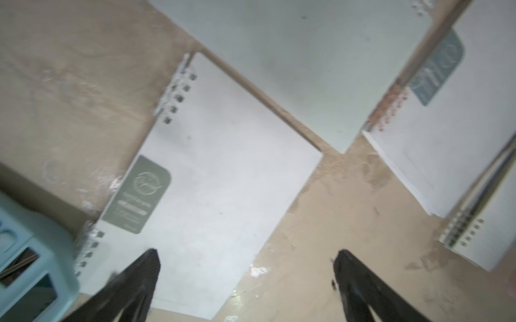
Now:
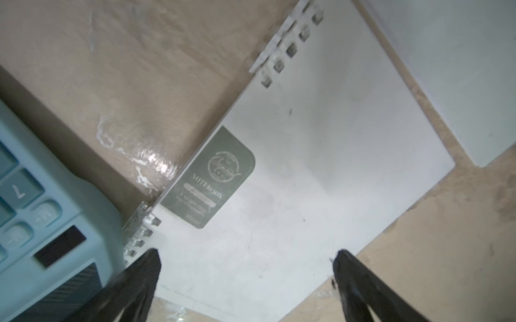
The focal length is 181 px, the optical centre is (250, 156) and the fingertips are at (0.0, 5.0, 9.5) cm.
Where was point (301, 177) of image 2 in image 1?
[210, 181]
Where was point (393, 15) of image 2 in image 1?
[250, 65]
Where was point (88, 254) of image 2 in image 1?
[42, 267]
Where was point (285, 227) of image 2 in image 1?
[207, 220]
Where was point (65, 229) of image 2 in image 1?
[21, 251]
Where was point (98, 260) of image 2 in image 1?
[51, 271]
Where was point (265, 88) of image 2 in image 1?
[166, 125]
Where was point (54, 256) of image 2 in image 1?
[14, 275]
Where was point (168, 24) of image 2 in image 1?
[89, 90]
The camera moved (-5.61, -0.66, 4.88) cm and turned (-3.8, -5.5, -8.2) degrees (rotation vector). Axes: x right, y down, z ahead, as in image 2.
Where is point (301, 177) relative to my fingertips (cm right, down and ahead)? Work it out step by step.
Same point in image 1: (210, 181)
Lens distortion: small
Corrected for the turn = (210, 181) rotated by (3.8, 5.5, 8.2) degrees = (226, 164)
Shift in x = 226 − 301 = -75 px
Pixels from centre = 226 − 250 = -24 px
Depth = (focal length × move right − pixels from centre × move ahead) ÷ shift = (181 × (-5.61) − (-24) × 4.88) ÷ (-75) = (-1015.41 − (-117.12)) ÷ (-75) = -898.29 ÷ (-75) = 12.0 cm
Right of the camera = (x − centre x) × depth ÷ focal length = (301 − 250) × 12.0 ÷ 181 = 3.4 cm
Down from the camera = (y − centre y) × depth ÷ focal length = (177 − 156) × 12.0 ÷ 181 = 1.4 cm
Offset = (right, down, depth) − fingertips = (3.4, 1.4, 12.0) − (0.0, 5.0, 9.5) = (3.4, -3.6, 2.5) cm
Between the fingers? no
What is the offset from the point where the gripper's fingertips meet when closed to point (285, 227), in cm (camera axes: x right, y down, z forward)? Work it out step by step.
Same point in image 1: (207, 220)
Lens distortion: small
Corrected for the turn = (207, 220) rotated by (3.8, 5.5, 8.2) degrees = (218, 200)
Shift in x = 218 − 285 = -67 px
Pixels from centre = 218 − 250 = -32 px
Depth = (focal length × move right − pixels from centre × move ahead) ÷ shift = (181 × (-5.61) − (-32) × 4.88) ÷ (-67) = (-1015.41 − (-156.16)) ÷ (-67) = -859.25 ÷ (-67) = 12.8 cm
Right of the camera ≈ 2.5 cm
Down from the camera ≈ 4.7 cm
Offset = (right, down, depth) − fingertips = (2.5, 4.7, 12.8) − (0.0, 5.0, 9.5) = (2.5, -0.3, 3.3) cm
Between the fingers? no
